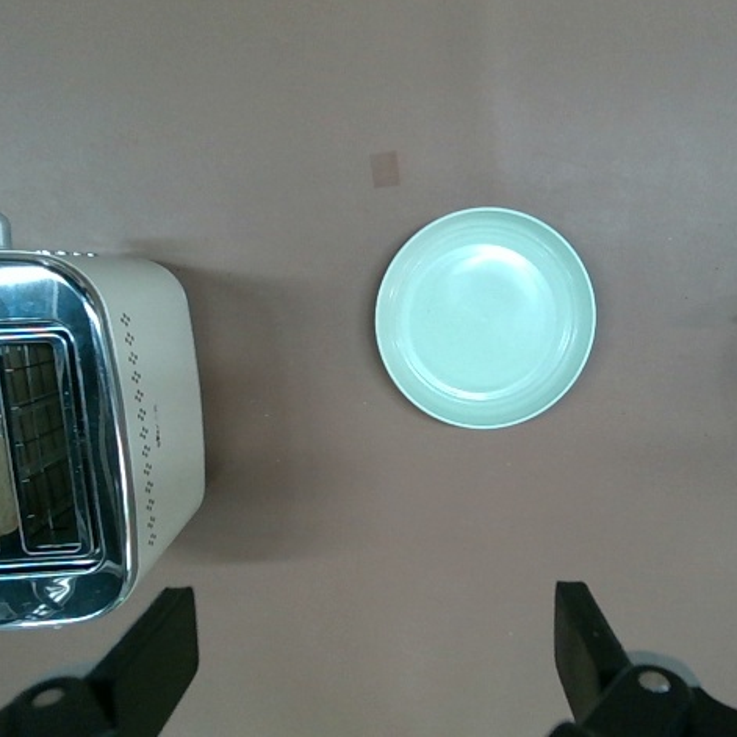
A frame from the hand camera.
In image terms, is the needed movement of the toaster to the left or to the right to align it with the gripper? Right
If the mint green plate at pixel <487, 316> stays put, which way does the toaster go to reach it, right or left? Right
